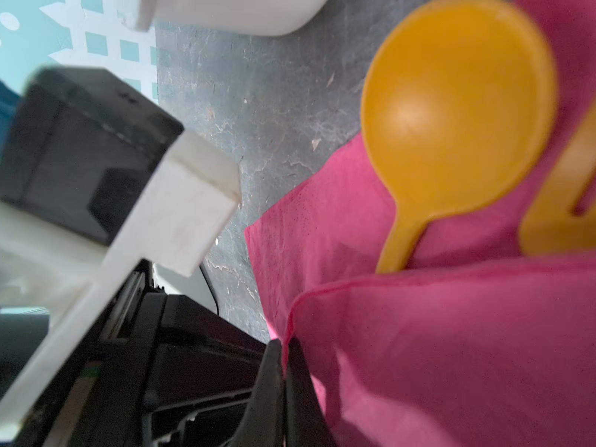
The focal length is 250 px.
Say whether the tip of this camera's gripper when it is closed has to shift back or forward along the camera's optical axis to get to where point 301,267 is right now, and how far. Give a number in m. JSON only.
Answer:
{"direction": "forward", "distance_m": 0.030}

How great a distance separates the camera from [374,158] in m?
0.074

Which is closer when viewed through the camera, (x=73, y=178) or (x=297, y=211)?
(x=73, y=178)

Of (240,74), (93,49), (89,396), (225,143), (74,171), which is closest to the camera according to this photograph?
(74,171)

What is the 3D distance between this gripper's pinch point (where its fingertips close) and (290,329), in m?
0.010

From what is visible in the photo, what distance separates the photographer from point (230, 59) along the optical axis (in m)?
0.172

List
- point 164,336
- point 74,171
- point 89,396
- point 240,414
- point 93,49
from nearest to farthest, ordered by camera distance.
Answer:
point 74,171, point 89,396, point 164,336, point 240,414, point 93,49

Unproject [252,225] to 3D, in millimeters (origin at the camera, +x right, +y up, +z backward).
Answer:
(-31, -1, -165)

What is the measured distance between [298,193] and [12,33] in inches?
22.40

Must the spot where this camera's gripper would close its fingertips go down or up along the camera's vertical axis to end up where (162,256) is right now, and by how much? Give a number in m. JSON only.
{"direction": "up", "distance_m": 0.039}

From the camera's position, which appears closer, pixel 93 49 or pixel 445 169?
pixel 445 169

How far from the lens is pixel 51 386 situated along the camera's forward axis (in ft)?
0.239

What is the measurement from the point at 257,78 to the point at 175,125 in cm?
9.4

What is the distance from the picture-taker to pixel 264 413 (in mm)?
63

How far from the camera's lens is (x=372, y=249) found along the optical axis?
0.295 ft

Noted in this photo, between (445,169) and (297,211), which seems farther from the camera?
(297,211)

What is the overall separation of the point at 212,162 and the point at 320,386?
0.090m

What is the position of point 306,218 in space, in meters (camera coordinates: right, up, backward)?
(0.003, 0.002, -0.119)

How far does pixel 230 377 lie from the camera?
0.327 feet

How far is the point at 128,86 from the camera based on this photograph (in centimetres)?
6.5

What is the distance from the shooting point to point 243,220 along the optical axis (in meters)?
0.187

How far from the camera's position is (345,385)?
0.095 meters

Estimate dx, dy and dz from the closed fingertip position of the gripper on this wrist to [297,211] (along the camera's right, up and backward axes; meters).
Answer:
(0.006, 0.053, -0.029)

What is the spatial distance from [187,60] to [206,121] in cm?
8.7

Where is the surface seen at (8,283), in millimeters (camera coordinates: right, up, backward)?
(-83, -16, -68)

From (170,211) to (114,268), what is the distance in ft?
0.064

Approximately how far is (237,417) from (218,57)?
0.221 metres
